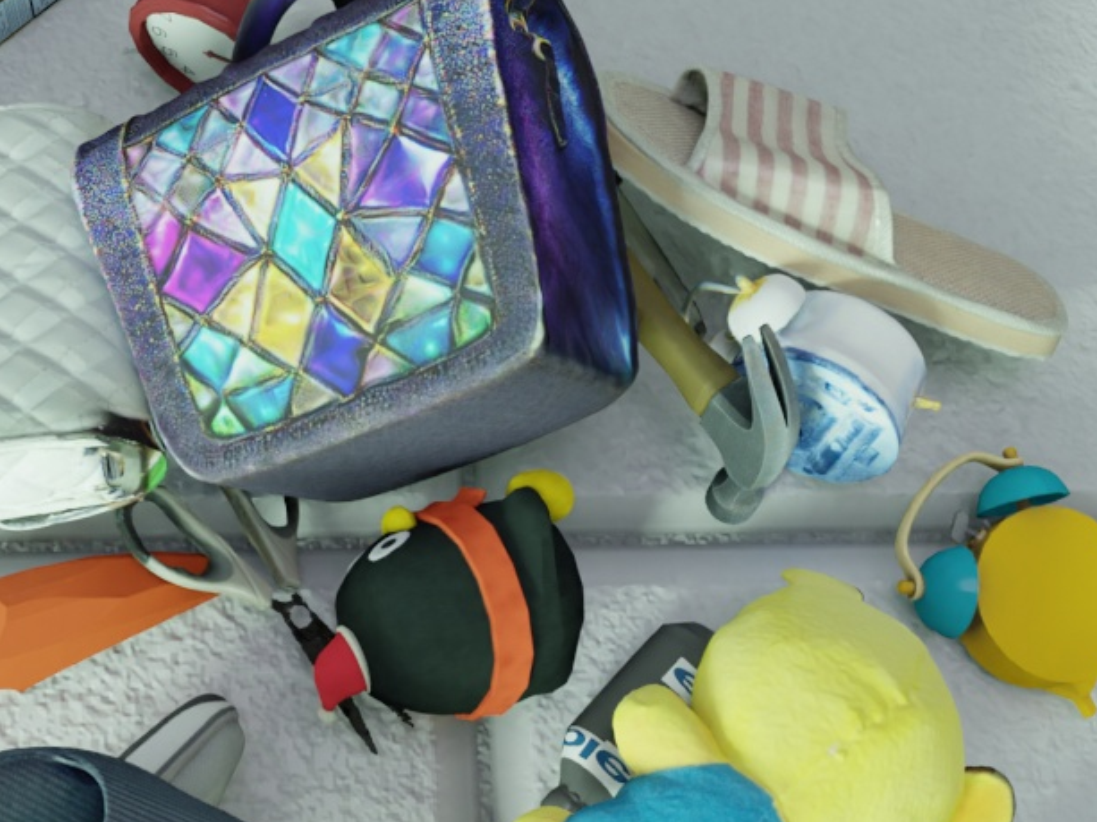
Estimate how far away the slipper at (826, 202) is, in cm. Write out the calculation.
Edges: (600, 81), (1054, 348)
Physical size parallel to the image plane ≈ 25.1 cm
Apparent size = √((1054 − 600)² + (348 − 81)²) = 527 px
Focal length ≈ 1640 px
Distance from the camera = focal length × physical size ÷ apparent size = 1640 × 25.1 ÷ 527 = 78.1 cm
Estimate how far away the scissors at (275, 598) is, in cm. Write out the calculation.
Edges: (118, 526), (371, 735)
Physical size parallel to the image plane ≈ 14.7 cm
Apparent size = √((371 − 118)² + (735 − 526)²) = 328 px
Distance from the camera = focal length × physical size ÷ apparent size = 1640 × 14.7 ÷ 328 = 73.5 cm
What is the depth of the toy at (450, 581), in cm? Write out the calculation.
Edges: (334, 598), (584, 598)
Physical size parallel to the image plane ≈ 10.8 cm
Apparent size = 584 − 334 = 250 px
Distance from the camera = focal length × physical size ÷ apparent size = 1640 × 10.8 ÷ 250 = 70.8 cm
